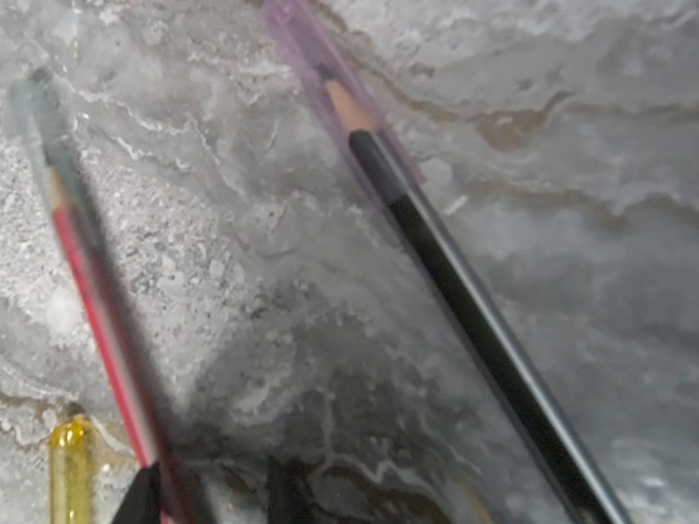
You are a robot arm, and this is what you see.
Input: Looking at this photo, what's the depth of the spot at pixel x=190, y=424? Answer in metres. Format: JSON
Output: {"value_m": 0.100}
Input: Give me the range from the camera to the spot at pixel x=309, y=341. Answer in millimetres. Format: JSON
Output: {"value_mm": 97}
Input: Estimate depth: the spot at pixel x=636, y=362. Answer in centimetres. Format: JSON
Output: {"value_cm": 9.3}
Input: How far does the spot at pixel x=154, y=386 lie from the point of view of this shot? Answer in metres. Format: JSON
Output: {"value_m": 0.101}
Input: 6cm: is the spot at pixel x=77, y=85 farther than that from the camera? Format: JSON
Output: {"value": true}
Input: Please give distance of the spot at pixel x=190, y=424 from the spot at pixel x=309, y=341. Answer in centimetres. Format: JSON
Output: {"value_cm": 3.5}
